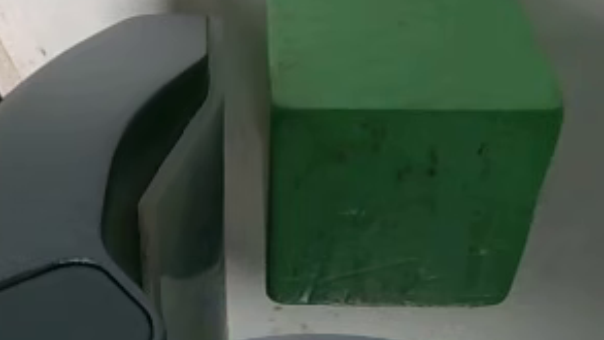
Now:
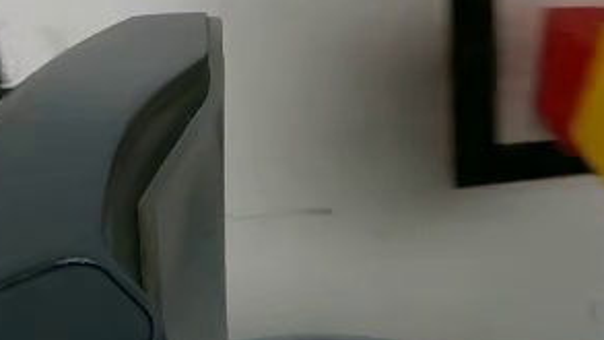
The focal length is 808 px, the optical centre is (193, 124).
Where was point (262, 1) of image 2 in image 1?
out of view
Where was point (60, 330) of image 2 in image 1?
on the gripper
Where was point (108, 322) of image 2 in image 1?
on the gripper
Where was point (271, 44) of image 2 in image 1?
out of view
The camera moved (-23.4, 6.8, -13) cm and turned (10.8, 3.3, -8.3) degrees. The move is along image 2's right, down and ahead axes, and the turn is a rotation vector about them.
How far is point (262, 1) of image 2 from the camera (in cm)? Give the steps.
Match in image 1: out of view, so can't triangulate
Depth ≈ 30.2 cm
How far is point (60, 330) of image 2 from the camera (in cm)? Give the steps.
Match in image 1: it moves with the camera, so can't triangulate
Depth ≈ 7.1 cm
